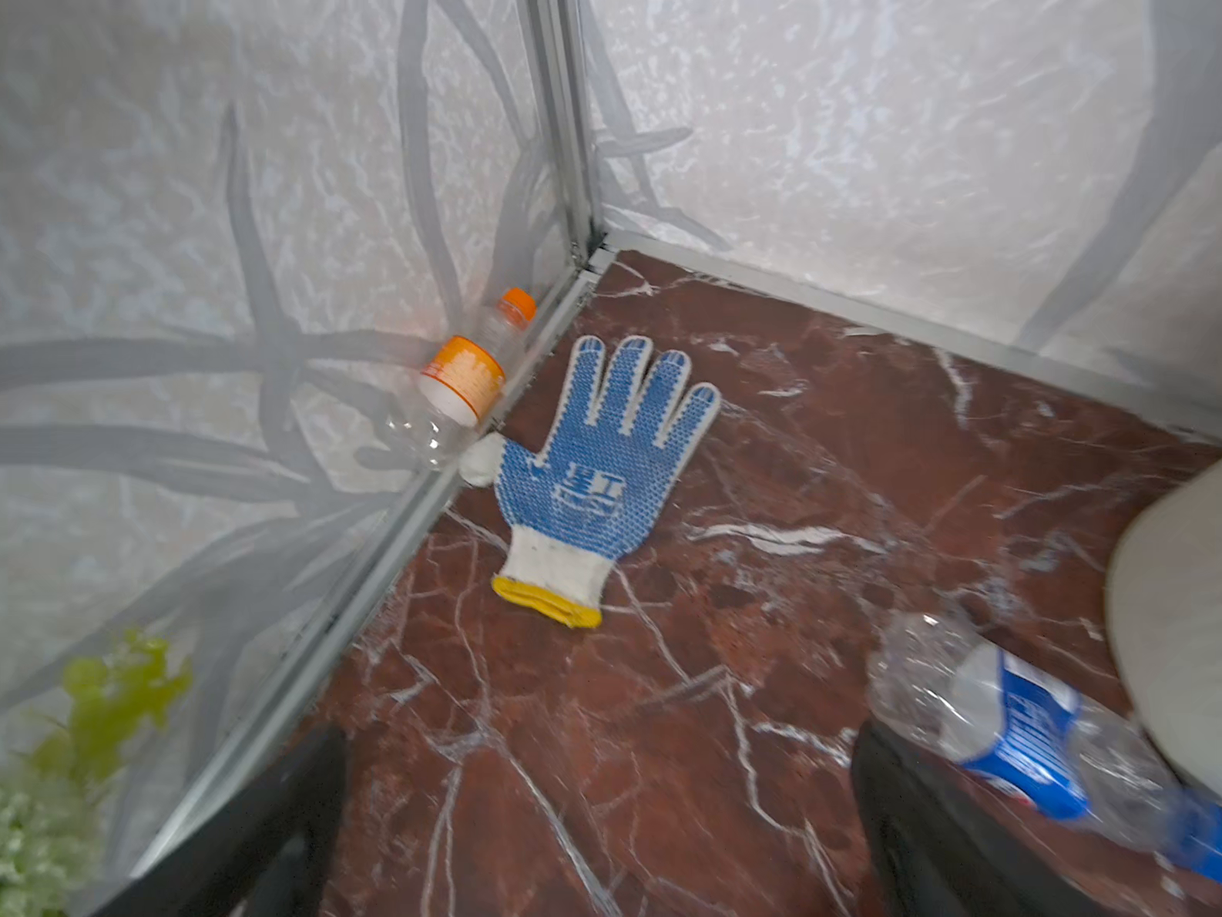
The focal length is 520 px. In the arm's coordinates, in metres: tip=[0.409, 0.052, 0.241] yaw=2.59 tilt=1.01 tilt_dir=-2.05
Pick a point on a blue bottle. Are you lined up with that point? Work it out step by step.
Blue bottle: at (1020, 740)
Going straight down, the gripper lands at: (637, 782)
Error right in the image ≈ 0.177 m
Error up in the image ≈ 0.012 m
Image right, in the arm's axes = (cos(yaw), sin(yaw)) = (cos(2.59), sin(2.59)) = (-0.852, 0.524)
Image up, in the arm's axes = (-sin(yaw), cos(yaw)) = (-0.524, -0.852)
Move = error right × image right + error up × image up = 0.177 × (-0.852, 0.524) + 0.012 × (-0.524, -0.852) = (-0.157, 0.083) m
Target = tip + move = (0.409, 0.052) + (-0.157, 0.083) = (0.252, 0.135) m
Length of the move = √((-0.157)² + 0.083²) = 0.178 m
Lined up (within 0.02 m)? 0.178 ≥ 0.02, so no
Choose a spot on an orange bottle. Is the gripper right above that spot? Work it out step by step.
Orange bottle: at (459, 380)
Going straight down, the gripper lands at: (637, 782)
Error right in the image ≈ -0.121 m
Error up in the image ≈ 0.248 m
Image right, in the arm's axes = (cos(yaw), sin(yaw)) = (cos(2.59), sin(2.59)) = (-0.852, 0.524)
Image up, in the arm's axes = (-sin(yaw), cos(yaw)) = (-0.524, -0.852)
Move = error right × image right + error up × image up = -0.121 × (-0.852, 0.524) + 0.248 × (-0.524, -0.852) = (-0.027, -0.275) m
Target = tip + move = (0.409, 0.052) + (-0.027, -0.275) = (0.382, -0.223) m
Length of the move = √((-0.027)² + (-0.275)²) = 0.276 m
Lined up (within 0.02 m)? 0.276 ≥ 0.02, so no
